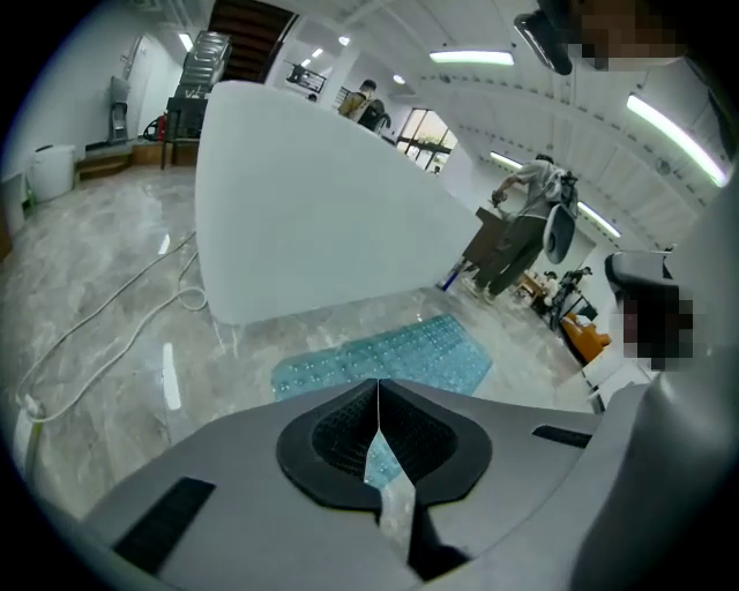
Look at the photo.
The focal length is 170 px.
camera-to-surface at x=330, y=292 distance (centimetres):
61.9
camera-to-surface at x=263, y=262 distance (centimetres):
37.8
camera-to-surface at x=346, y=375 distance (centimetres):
48.0
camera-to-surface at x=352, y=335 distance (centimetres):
61.4
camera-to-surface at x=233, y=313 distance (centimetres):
41.5
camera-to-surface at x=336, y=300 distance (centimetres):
67.5
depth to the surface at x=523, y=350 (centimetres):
118.0
